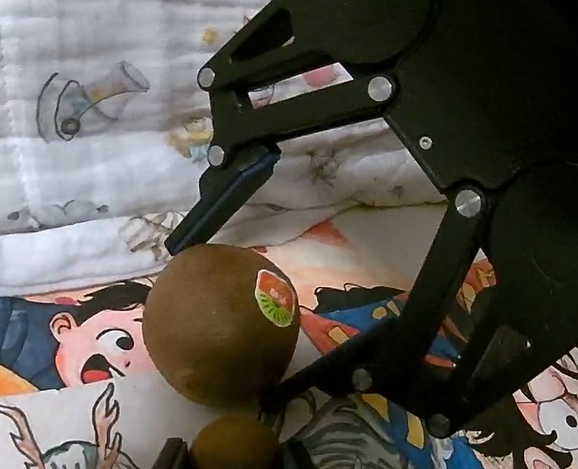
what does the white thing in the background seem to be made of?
quilted fabric

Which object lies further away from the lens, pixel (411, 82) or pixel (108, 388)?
Pixel (108, 388).

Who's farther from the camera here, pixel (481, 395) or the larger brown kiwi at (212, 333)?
The larger brown kiwi at (212, 333).

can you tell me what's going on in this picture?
a black gripper has its jaws around a brown kiwi with a sticker, with another brown round thing at the bottom edge, colorful cartoon drawings underneath and a white quilted blanket behind.

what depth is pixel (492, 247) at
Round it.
13 cm.

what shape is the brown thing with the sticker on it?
round, like a ball

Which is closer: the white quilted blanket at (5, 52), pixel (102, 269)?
The white quilted blanket at (5, 52).

